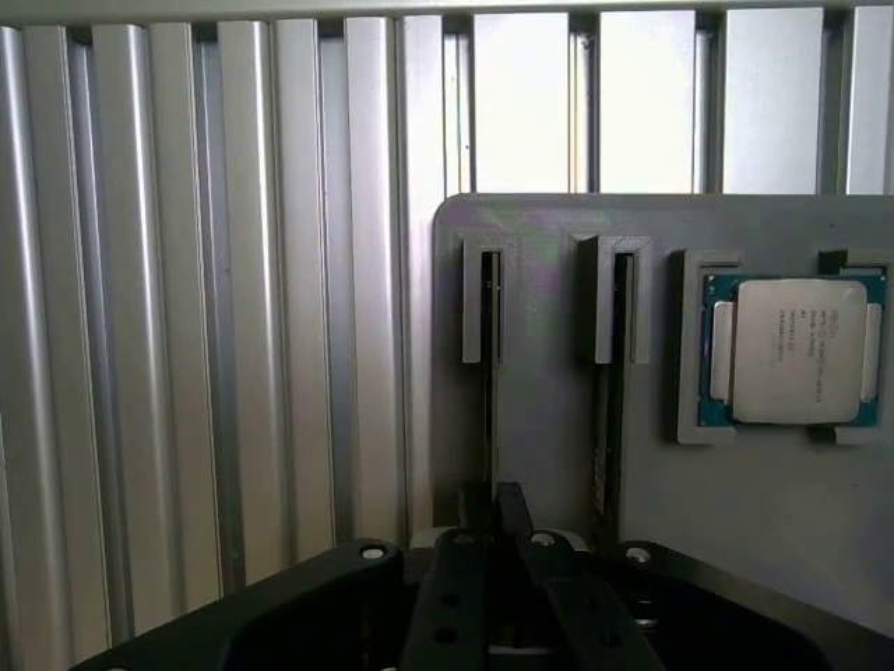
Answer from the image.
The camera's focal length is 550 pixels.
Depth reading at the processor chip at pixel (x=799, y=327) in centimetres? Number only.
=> 15.6
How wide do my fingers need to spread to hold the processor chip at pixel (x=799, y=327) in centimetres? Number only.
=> 3.7
